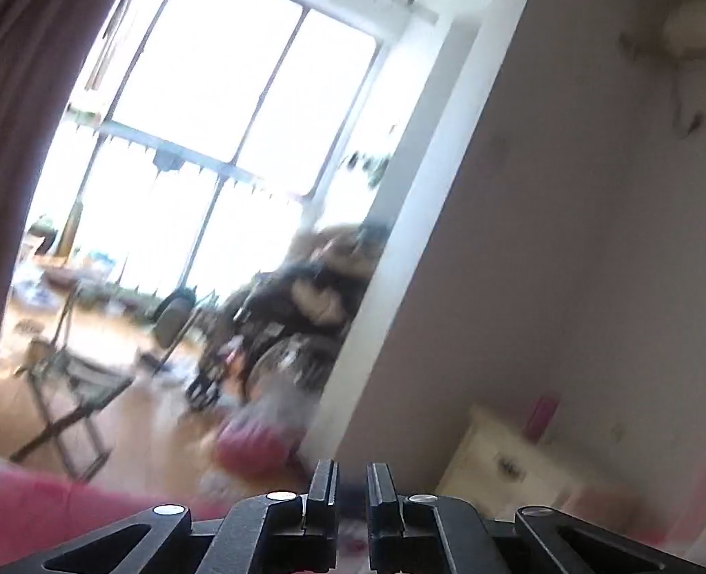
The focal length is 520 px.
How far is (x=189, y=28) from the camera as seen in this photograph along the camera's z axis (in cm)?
260.8

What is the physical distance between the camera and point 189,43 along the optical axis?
2628 mm

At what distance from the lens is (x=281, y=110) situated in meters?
2.887

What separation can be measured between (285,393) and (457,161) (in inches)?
38.10

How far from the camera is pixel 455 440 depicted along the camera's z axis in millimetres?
1665

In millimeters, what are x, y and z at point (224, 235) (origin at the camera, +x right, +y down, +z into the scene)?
(-709, -293, 2792)

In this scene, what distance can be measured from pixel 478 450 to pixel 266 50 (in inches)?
97.50

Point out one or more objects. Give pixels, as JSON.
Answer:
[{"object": "folding stool", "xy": [75, 395]}]

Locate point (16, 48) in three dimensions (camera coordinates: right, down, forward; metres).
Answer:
(-0.902, -0.689, 1.076)

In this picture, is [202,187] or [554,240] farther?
[202,187]

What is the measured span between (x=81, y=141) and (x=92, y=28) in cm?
142.5

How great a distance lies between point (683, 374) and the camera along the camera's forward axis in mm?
1265

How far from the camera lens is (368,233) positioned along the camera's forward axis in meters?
2.004

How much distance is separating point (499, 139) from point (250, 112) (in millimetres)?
1732

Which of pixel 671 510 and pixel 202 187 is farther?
pixel 202 187

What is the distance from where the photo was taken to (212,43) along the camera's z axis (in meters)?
2.674

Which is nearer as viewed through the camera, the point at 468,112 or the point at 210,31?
the point at 468,112

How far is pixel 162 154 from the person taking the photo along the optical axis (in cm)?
264.3
